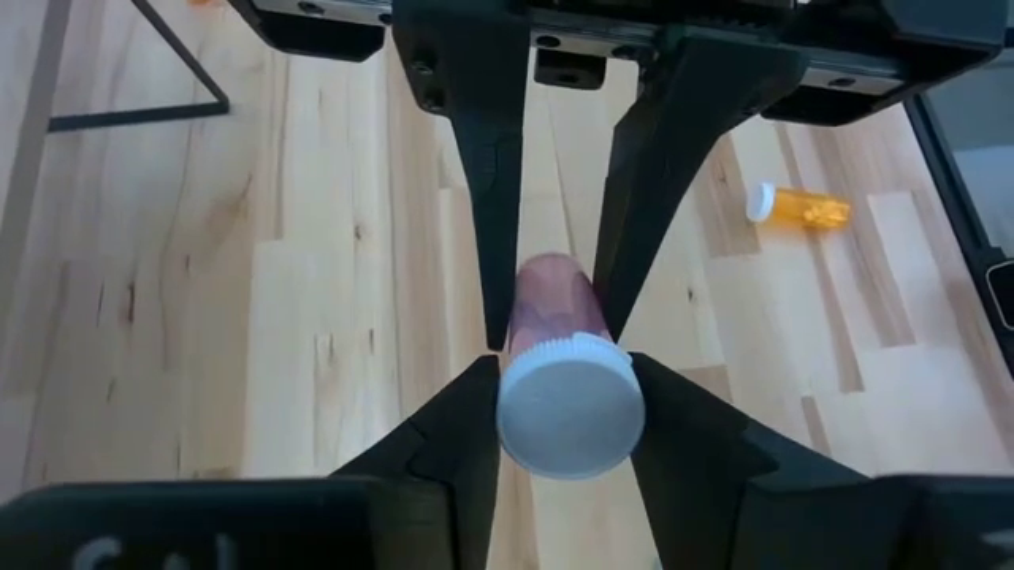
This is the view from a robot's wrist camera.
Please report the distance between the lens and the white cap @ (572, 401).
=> ~86 mm.
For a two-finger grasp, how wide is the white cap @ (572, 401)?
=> ~25 mm.
